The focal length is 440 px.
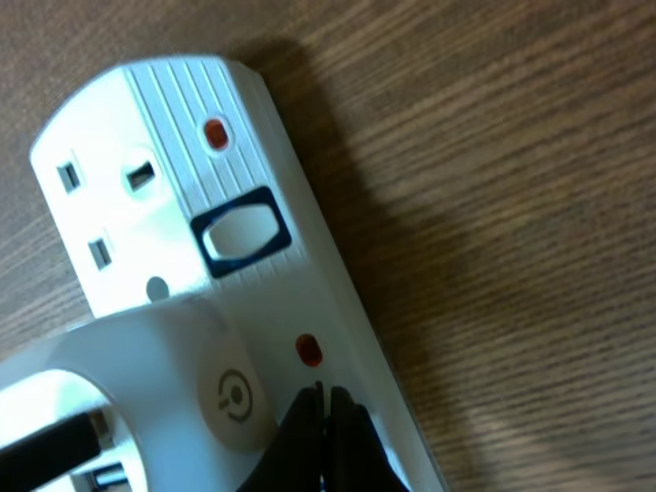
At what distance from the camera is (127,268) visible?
0.372ft

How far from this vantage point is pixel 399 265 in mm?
112

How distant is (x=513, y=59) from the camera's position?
0.096 m

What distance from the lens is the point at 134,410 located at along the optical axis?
7.2 cm

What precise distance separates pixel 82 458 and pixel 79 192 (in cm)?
7.2

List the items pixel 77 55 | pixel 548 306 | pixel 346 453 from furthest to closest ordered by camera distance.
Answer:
pixel 77 55 > pixel 548 306 > pixel 346 453

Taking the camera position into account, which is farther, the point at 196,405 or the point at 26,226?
the point at 26,226

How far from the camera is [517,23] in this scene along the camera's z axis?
9.5 cm

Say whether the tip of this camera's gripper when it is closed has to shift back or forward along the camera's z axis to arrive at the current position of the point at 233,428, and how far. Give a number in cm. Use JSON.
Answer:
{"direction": "back", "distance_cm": 1.8}

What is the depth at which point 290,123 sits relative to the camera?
0.387ft

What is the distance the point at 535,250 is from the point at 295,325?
56mm

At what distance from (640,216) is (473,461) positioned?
2.70 inches

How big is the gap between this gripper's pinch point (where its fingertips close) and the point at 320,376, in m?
0.007

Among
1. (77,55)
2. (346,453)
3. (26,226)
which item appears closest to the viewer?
(346,453)

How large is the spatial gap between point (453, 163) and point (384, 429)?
63 mm

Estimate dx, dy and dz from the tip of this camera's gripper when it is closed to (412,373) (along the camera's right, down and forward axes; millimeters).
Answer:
(23, -2, 19)

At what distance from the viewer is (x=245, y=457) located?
77 millimetres

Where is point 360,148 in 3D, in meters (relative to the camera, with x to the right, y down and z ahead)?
(0.008, -0.025, 0.112)

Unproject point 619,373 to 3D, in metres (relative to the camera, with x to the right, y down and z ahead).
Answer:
(0.063, 0.028, 0.096)

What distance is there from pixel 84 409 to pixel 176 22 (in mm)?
107

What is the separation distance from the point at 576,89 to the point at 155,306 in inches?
3.78

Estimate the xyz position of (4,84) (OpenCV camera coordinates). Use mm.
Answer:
(-119, -59, 160)

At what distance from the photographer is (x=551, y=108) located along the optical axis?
9.5 centimetres

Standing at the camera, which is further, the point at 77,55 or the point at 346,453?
the point at 77,55

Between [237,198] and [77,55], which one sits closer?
[237,198]

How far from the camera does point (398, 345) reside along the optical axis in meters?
0.114

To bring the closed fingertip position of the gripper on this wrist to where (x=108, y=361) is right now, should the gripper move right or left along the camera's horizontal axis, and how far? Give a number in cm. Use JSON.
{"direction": "left", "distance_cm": 3.7}
